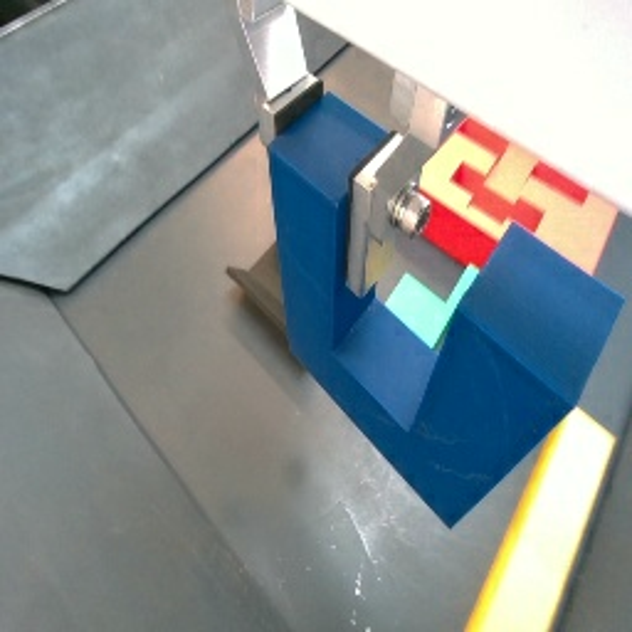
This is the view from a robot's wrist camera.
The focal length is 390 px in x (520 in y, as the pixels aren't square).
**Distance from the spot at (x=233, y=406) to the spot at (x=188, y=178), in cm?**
About 26.5 centimeters.

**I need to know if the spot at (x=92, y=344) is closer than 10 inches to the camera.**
nope

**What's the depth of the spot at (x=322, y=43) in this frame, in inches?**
About 25.4 inches.

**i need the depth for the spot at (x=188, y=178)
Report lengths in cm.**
That's 53.1 centimeters.

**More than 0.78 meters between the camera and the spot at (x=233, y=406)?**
nope

